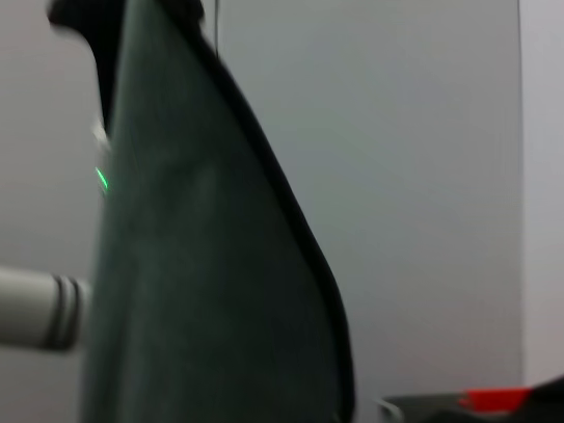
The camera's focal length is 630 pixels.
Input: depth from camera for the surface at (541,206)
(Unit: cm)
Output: 76.0
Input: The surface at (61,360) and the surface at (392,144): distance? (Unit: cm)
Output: 44.2
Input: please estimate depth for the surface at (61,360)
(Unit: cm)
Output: 65.9
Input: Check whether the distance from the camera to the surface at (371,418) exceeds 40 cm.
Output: yep
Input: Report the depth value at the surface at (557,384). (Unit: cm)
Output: 51.6
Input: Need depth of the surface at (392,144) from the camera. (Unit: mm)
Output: 753
